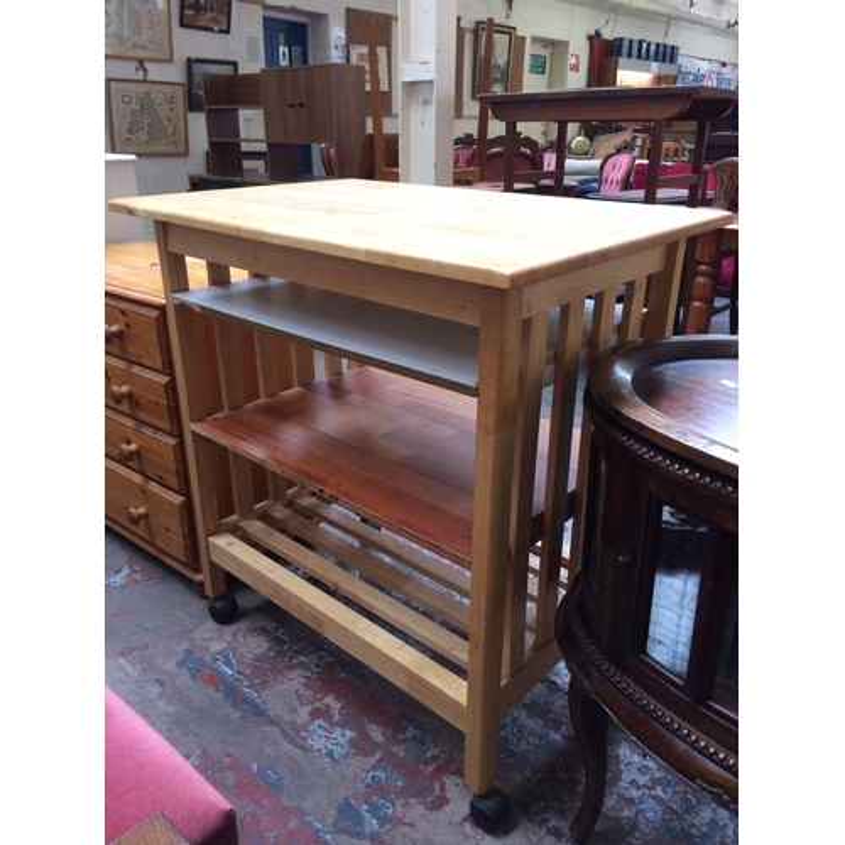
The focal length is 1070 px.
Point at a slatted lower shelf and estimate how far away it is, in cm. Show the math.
Position in the image: (360, 594)
Edge pixels: (232, 519), (546, 668)
Apparent size = sqrt((546 - 232)^2 + (668 - 519)^2) = 348 px
Actual size ≈ 69.0 cm
Depth = focal length * actual size / apparent size = 1070 * 69.0 / 348 = 212.2 cm
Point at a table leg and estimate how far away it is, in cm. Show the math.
Position in the image: (490, 528)
Edge pixels: (480, 791), (501, 294)
Apparent size = sqrt((501 - 480)^2 + (791 - 294)^2) = 497 px
Actual size ≈ 74.4 cm
Depth = focal length * actual size / apparent size = 1070 * 74.4 / 497 = 160.2 cm
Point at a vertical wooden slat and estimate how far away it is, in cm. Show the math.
Position in the image: (523, 487)
Edge pixels: (509, 676), (536, 318)
Apparent size = sqrt((536 - 509)^2 + (676 - 318)^2) = 359 px
Actual size ≈ 55.4 cm
Depth = focal length * actual size / apparent size = 1070 * 55.4 / 359 = 165.1 cm
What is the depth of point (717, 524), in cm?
129.3
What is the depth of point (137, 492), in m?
2.366
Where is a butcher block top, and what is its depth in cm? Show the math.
Position in the image: (433, 225)
Edge pixels: (109, 205), (732, 220)
Apparent size = sqrt((732 - 109)^2 + (220 - 205)^2) = 623 px
Actual size ≈ 96.2 cm
Depth = focal length * actual size / apparent size = 1070 * 96.2 / 623 = 165.2 cm
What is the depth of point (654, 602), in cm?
142.3
